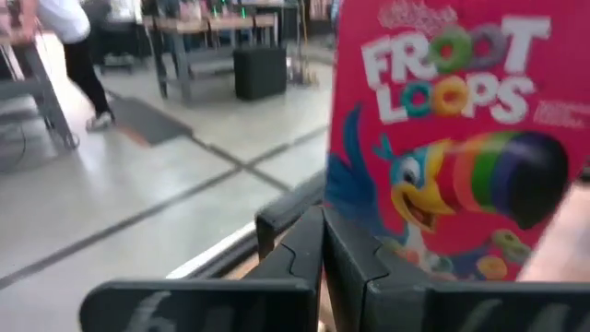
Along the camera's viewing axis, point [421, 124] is 9.3 centimeters out.
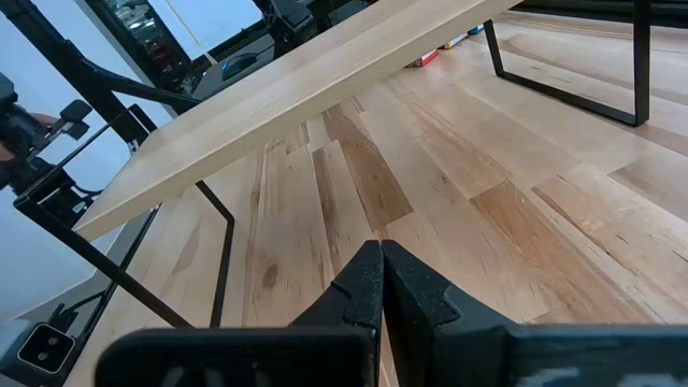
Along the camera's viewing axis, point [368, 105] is 56.2 centimeters out.
